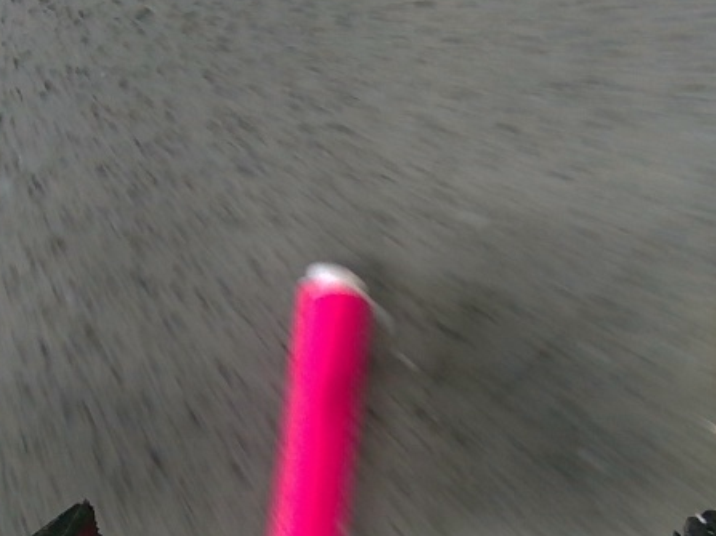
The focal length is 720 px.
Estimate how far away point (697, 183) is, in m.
0.175
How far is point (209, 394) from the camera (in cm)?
17.3
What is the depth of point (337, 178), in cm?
18.4
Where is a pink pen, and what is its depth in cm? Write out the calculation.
Position in the image: (305, 535)
Endpoints: (273, 504), (346, 512)
Span in pixels = √((346 - 273)² + (512 - 504)²) = 73 px
Actual span ≈ 1.7 cm
Distance from the camera = focal length × actual span / span in pixels = 720 × 1.7 / 73 = 16.8 cm
